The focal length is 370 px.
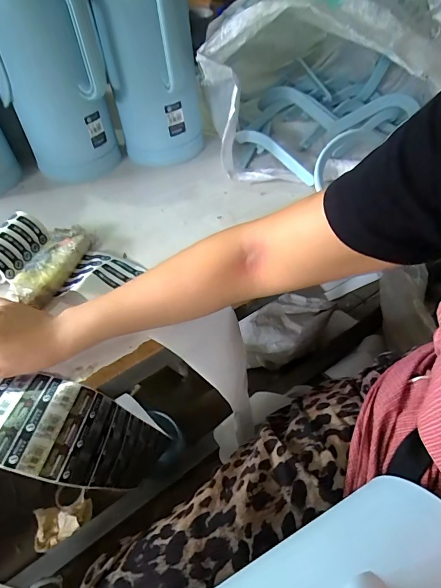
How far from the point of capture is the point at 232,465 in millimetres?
423

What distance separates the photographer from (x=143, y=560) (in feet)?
1.11

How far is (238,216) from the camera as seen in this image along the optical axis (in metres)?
0.63

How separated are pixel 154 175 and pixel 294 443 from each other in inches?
20.77

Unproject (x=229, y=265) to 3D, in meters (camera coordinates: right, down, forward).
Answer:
(0.010, -0.029, 0.387)

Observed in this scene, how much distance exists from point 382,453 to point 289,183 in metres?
0.46

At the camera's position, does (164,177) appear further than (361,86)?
No

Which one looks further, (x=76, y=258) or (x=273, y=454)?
(x=76, y=258)

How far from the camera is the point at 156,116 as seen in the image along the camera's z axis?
65.8 centimetres

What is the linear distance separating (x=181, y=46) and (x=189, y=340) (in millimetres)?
458

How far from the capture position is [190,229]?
0.60 metres

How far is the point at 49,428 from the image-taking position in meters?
0.40

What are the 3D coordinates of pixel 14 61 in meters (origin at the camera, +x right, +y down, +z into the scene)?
(-0.313, -0.354, 0.584)

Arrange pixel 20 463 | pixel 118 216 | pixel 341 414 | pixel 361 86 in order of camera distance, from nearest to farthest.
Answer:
1. pixel 20 463
2. pixel 341 414
3. pixel 118 216
4. pixel 361 86

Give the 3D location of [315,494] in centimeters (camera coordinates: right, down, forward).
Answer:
(10.0, 21.1, 38.2)

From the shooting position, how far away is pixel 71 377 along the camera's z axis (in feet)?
1.40

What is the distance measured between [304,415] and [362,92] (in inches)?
26.87

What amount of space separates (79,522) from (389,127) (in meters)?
1.01

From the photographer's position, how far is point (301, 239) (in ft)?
1.05

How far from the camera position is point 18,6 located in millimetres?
531

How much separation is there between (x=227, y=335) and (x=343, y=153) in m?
0.44

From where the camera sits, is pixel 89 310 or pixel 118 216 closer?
pixel 89 310

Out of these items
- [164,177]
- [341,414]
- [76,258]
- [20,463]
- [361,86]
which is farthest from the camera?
[361,86]
